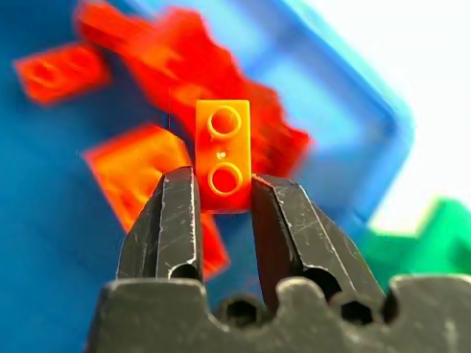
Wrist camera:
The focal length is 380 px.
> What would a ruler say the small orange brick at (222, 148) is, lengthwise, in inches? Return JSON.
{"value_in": 1.3}
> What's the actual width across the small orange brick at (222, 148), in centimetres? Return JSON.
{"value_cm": 1.6}
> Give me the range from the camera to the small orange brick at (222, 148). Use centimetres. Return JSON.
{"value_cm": 11.0}
